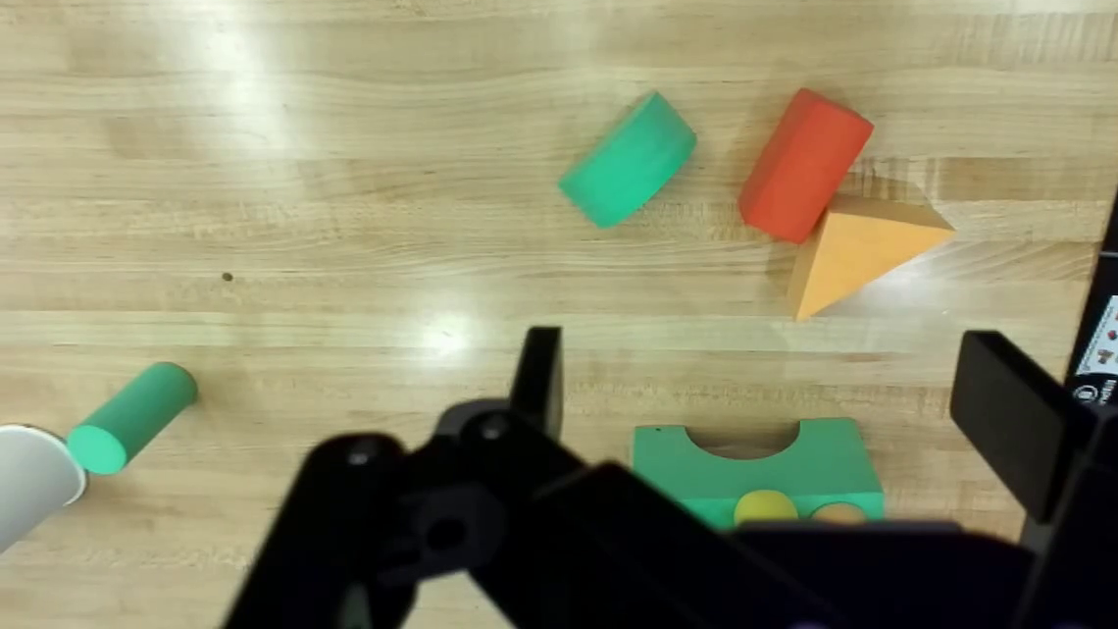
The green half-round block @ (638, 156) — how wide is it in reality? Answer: 4.1 centimeters
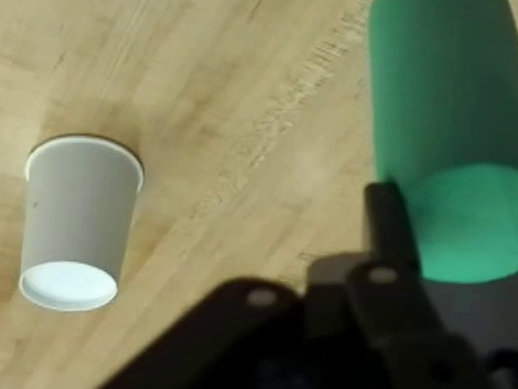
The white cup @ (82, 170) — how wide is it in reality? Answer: 6.2 centimeters
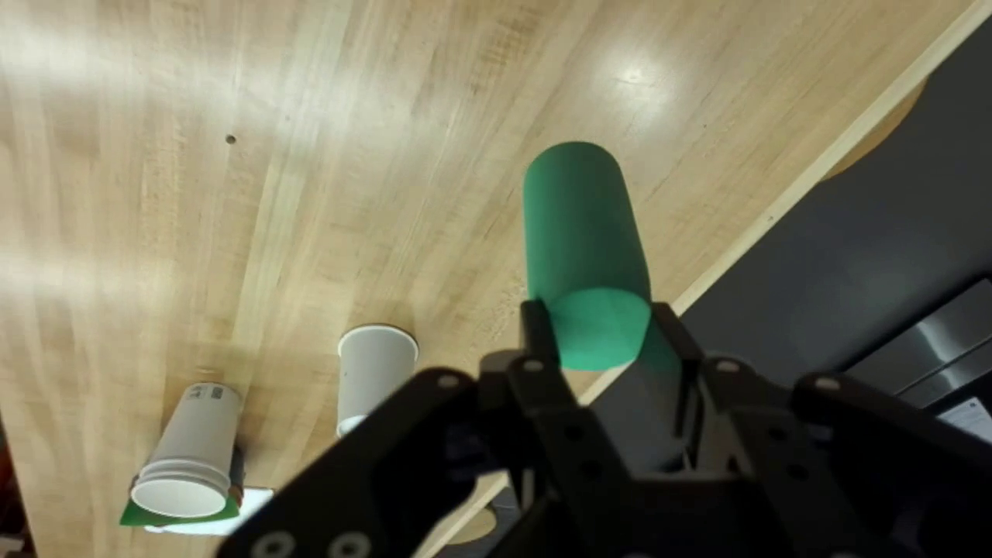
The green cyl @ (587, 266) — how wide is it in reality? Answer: 3.5 centimeters
